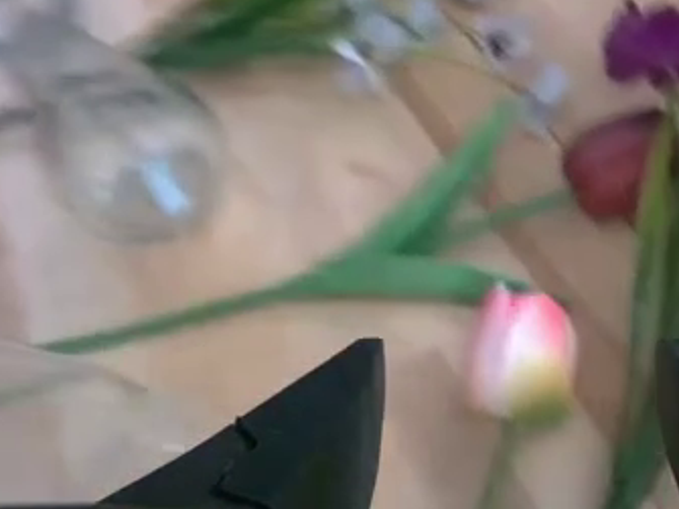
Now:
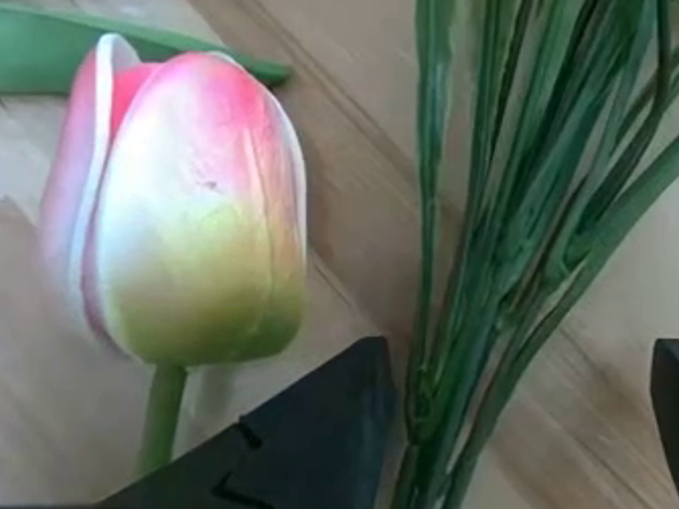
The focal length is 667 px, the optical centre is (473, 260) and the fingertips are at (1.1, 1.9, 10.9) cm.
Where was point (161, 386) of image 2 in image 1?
[502, 433]
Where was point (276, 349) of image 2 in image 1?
[556, 426]
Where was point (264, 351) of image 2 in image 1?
[551, 426]
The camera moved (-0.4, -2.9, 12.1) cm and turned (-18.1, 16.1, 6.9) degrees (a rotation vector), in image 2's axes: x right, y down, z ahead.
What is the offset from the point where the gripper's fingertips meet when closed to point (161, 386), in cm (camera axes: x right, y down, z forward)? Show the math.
Same point in image 1: (502, 433)
Lens distortion: small
Corrected for the turn = (502, 433) rotated by (18.1, -16.1, -6.9) degrees = (320, 226)
Disparity in y = 226 − 386 = -160 px
Pixels from centre = 226 − 260 = -34 px
Depth = (focal length × move down − pixels from centre × move ahead) ÷ disparity = (667 × (-2.9) − (-34) × 12.1) ÷ (-160) = (-1934.3 − (-411.4)) ÷ (-160) = -1522.9 ÷ (-160) = 9.5 cm
Right of the camera = (x − centre x) × depth ÷ focal length = (161 − 473) × 9.5 ÷ 667 = -4.4 cm
Down from the camera = (y − centre y) × depth ÷ focal length = (386 − 260) × 9.5 ÷ 667 = 1.8 cm
From the fingertips = (right, down, depth) − fingertips = (-4.4, 1.8, 9.5) − (1.1, 1.9, 10.9) = (-5.5, -0.1, -1.4) cm
Between the fingers? no
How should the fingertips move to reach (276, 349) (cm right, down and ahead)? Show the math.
Same point in image 1: (556, 426)
Lens distortion: small
Corrected for the turn = (556, 426) rotated by (18.1, -16.1, -6.9) degrees = (373, 212)
Disparity in y = 212 − 349 = -137 px
Pixels from centre = 212 − 260 = -48 px
Depth = (focal length × move down − pixels from centre × move ahead) ÷ disparity = (667 × (-2.9) − (-48) × 12.1) ÷ (-137) = (-1934.3 − (-580.8)) ÷ (-137) = -1353.5 ÷ (-137) = 9.9 cm
Right of the camera = (x − centre x) × depth ÷ focal length = (276 − 473) × 9.9 ÷ 667 = -2.9 cm
Down from the camera = (y − centre y) × depth ÷ focal length = (349 − 260) × 9.9 ÷ 667 = 1.3 cm
From the fingertips = (right, down, depth) − fingertips = (-2.9, 1.3, 9.9) − (1.1, 1.9, 10.9) = (-4.0, -0.6, -1.0) cm
Between the fingers? maybe
